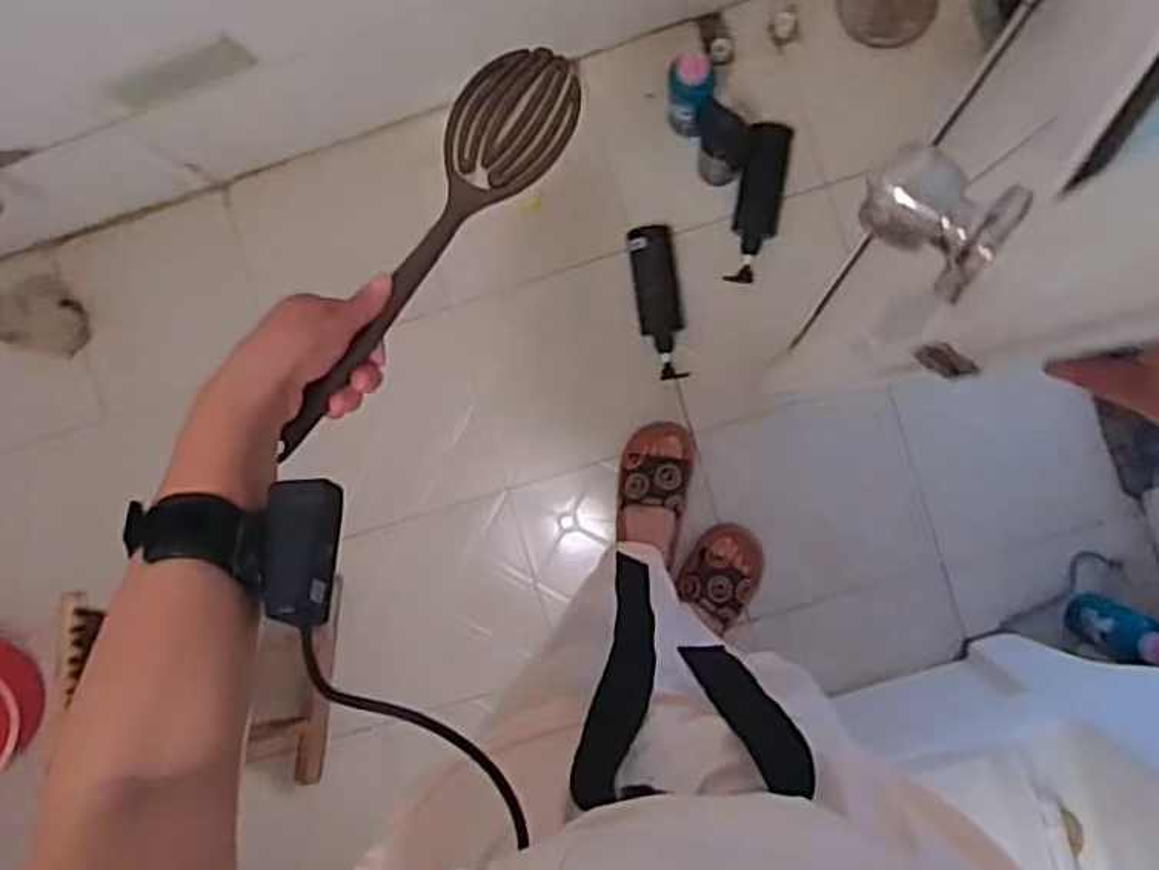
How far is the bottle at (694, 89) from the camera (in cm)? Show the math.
Edge pixels: (690, 52), (692, 136)
Real size parallel to the image plane: about 11.6 cm
Apparent size = sqrt((692 - 690)^2 + (136 - 52)^2) = 84 px
Focal length: about 920 px
Depth = focal length * real size / apparent size = 920 * 11.6 / 84 = 127.0 cm
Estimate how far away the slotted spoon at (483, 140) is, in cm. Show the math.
Edge pixels: (572, 62), (278, 456)
Real size parallel to the image plane: about 32.5 cm
Apparent size = sqrt((572 - 278)^2 + (456 - 62)^2) = 492 px
Depth = focal length * real size / apparent size = 920 * 32.5 / 492 = 60.8 cm
